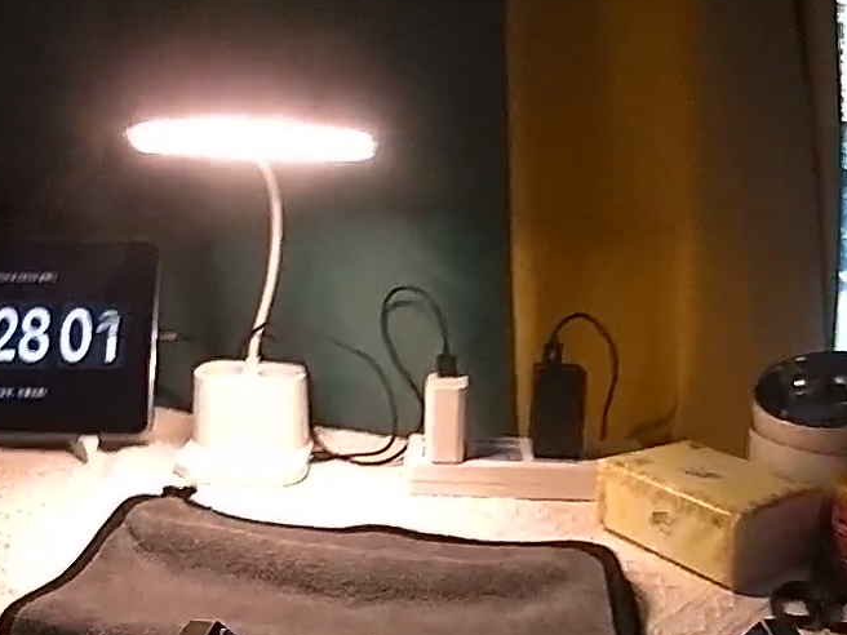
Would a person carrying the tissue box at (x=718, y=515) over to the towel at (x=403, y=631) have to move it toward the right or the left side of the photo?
left
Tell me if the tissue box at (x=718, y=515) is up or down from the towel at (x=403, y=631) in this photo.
up
